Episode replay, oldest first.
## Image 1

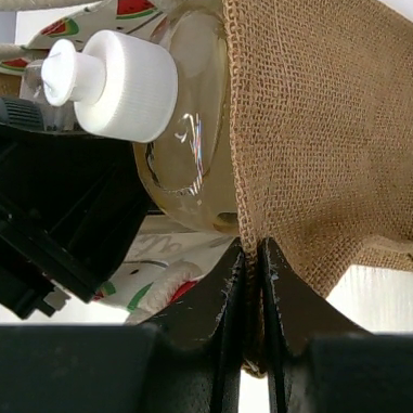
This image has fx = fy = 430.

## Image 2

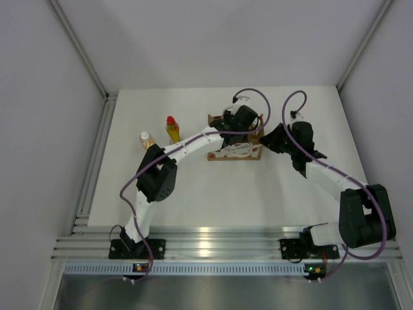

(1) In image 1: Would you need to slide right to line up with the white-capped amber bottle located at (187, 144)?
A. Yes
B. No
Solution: B
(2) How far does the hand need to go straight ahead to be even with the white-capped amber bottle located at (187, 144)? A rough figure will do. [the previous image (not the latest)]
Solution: 16 millimetres
